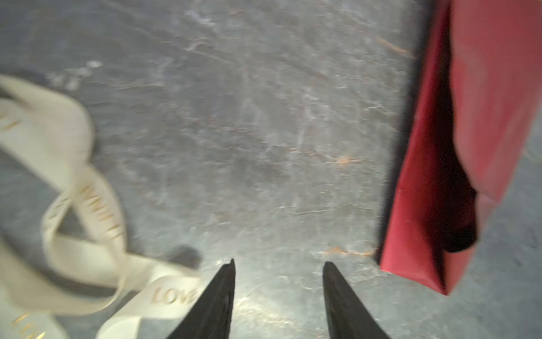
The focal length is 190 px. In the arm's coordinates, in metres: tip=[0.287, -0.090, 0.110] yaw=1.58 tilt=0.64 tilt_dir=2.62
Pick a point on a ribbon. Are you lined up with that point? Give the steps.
Ribbon: pixel (51, 154)
Where the gripper would land if it went straight down: (236, 229)
Error right in the picture ≈ -0.141 m
Error up in the picture ≈ 0.064 m
Picture right, in the arm's axes = (cos(yaw), sin(yaw)) = (cos(1.58), sin(1.58)) = (-0.009, 1.000)
Picture up, in the arm's axes = (-sin(yaw), cos(yaw)) = (-1.000, -0.009)
Move = error right × picture right + error up × picture up = -0.141 × (-0.009, 1.000) + 0.064 × (-1.000, -0.009) = (-0.063, -0.142) m
Goal = tip + move = (0.287, -0.090) + (-0.063, -0.142) = (0.224, -0.232) m
Length of the move = √((-0.063)² + (-0.142)²) = 0.155 m
Lined up (within 0.02 m)? 0.155 ≥ 0.02, so no
